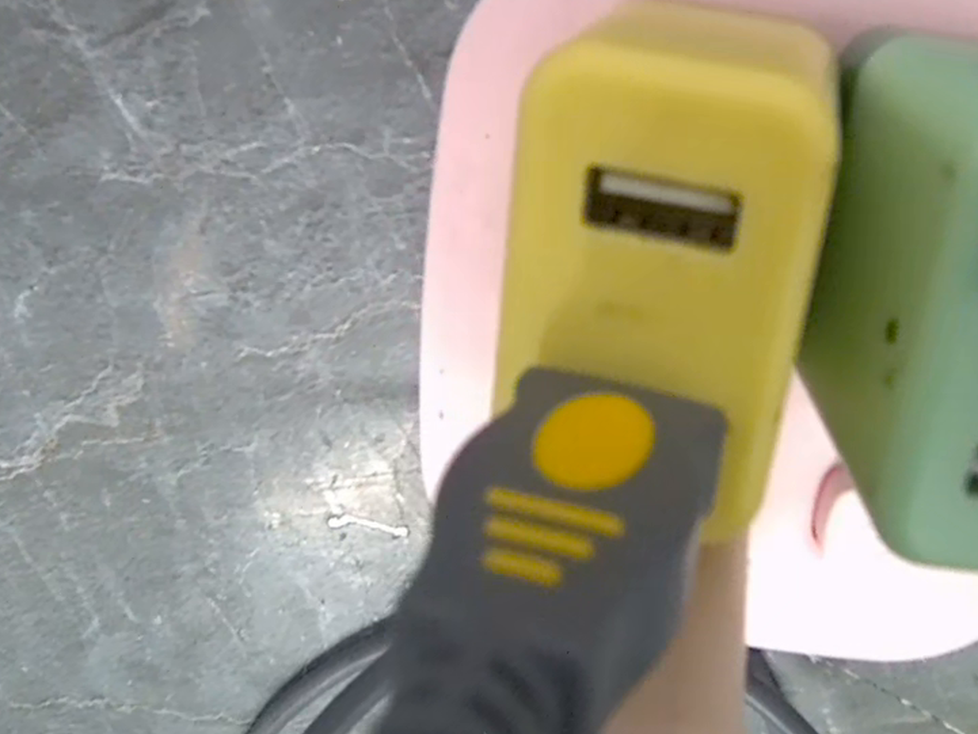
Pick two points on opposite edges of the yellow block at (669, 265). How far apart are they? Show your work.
True size ≈ 2.8 cm
Edges: (508, 238), (811, 290)
Size in pixels = √((811 − 508)² + (290 − 238)²) = 307 px
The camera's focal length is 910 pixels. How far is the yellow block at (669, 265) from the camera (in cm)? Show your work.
Distance = focal length × true size ÷ size in pixels = 910 × 2.8 ÷ 307 = 8.3 cm
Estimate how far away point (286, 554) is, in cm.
18.2
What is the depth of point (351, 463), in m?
0.17
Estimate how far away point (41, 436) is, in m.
0.18
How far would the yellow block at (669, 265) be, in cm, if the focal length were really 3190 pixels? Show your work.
Distance = focal length × true size ÷ size in pixels = 3190 × 2.8 ÷ 307 = 29.1 cm
